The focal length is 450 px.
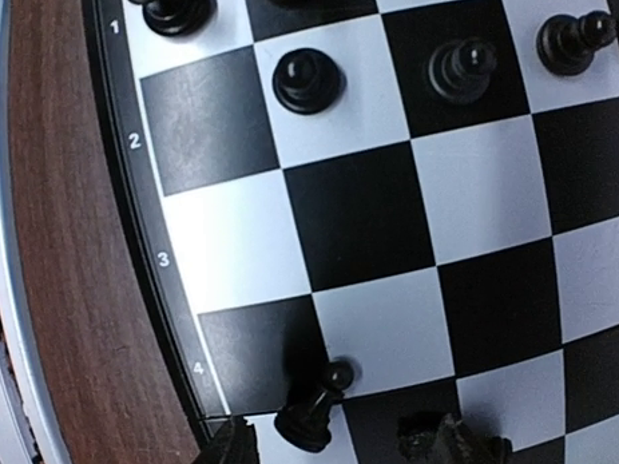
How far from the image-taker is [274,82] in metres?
0.099

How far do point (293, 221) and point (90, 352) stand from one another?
0.090 metres

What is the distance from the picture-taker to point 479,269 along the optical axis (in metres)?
0.108

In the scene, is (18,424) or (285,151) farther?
(18,424)

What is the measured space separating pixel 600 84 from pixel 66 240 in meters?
0.165

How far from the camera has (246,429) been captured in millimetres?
95

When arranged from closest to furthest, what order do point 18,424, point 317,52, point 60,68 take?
point 317,52 → point 60,68 → point 18,424

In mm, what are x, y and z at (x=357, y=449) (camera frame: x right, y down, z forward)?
(13, 63, 120)

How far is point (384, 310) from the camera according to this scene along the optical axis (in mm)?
112

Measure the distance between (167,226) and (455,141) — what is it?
2.94 inches

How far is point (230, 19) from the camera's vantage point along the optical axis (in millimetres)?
102

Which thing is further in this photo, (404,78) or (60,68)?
(60,68)

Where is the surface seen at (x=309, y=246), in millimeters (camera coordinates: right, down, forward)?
(0, 4, 111)

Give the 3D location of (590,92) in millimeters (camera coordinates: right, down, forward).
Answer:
(72, -35, 97)

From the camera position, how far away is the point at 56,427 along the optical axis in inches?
5.93

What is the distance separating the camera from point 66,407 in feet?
0.484

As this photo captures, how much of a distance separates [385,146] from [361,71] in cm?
1.9

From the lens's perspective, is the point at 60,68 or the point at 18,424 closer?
the point at 60,68

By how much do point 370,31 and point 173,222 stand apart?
0.068 meters

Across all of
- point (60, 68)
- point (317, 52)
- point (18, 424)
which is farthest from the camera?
point (18, 424)

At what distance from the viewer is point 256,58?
10.4 centimetres

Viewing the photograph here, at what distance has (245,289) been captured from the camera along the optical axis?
4.50 inches

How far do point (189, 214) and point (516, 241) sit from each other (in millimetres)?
83
